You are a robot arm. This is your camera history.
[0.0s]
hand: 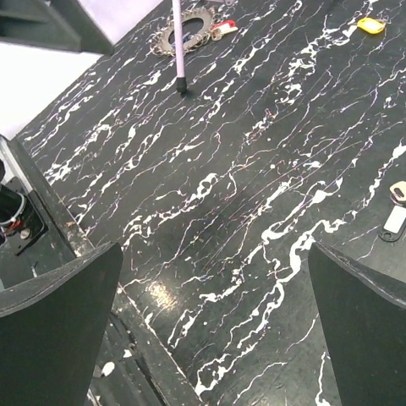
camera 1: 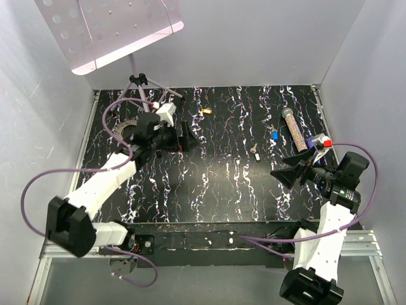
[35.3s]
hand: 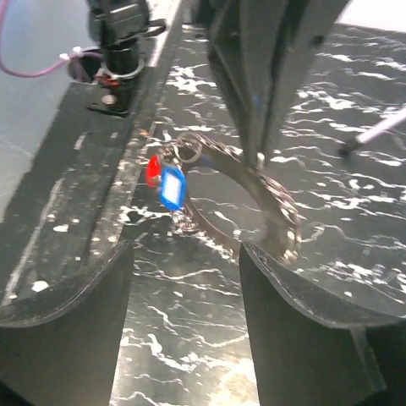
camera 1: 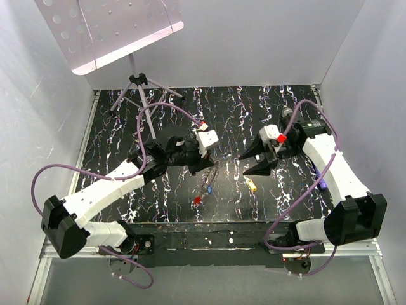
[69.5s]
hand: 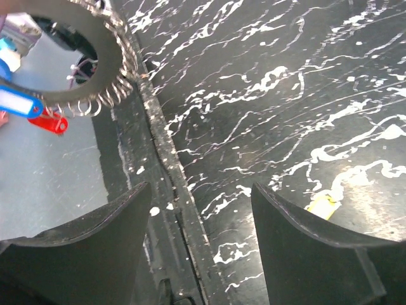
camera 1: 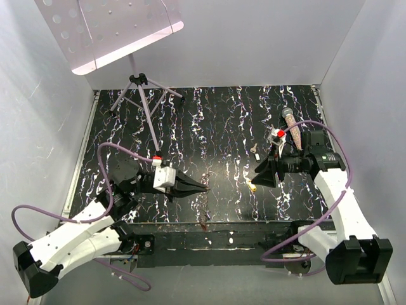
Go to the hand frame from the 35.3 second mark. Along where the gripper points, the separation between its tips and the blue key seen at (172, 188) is 4.4 inches.
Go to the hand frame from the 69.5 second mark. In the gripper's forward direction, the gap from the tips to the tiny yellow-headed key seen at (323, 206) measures 2.2 inches.
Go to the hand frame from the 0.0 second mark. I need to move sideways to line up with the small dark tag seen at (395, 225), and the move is 7.4 inches to the right.
